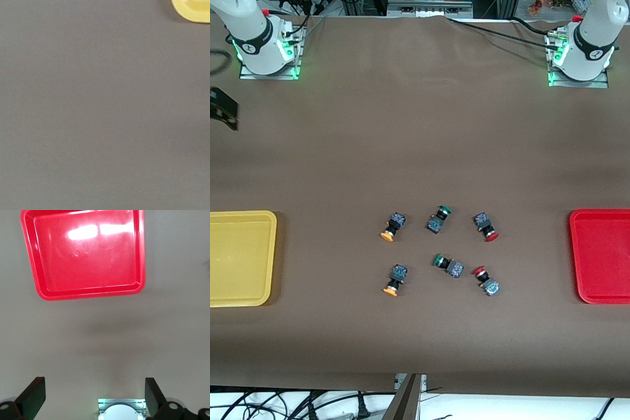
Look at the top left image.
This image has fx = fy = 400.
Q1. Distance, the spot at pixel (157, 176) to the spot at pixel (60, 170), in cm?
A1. 15

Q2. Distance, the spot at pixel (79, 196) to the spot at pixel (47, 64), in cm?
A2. 21

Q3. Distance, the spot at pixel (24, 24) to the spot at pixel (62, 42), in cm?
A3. 6

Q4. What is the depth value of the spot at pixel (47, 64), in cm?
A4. 59

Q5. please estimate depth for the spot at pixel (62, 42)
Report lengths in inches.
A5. 23

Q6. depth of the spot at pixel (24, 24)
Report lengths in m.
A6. 0.57

